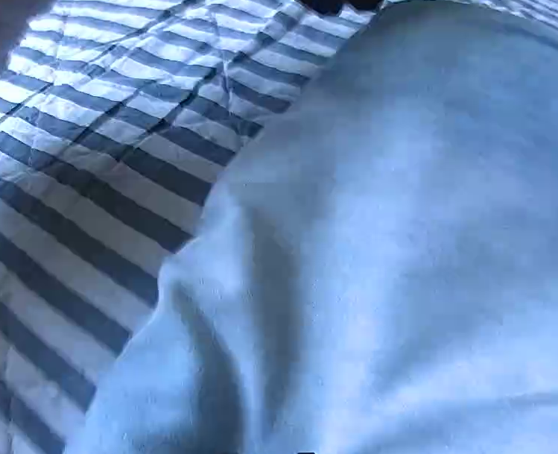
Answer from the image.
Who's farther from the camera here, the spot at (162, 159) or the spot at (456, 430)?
The spot at (162, 159)
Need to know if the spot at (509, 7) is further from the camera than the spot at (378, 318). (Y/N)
Y
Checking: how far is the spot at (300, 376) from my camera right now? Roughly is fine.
11 cm
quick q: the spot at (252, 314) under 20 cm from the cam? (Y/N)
Y
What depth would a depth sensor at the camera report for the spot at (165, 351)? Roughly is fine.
12 cm
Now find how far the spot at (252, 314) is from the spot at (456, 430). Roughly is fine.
6 cm
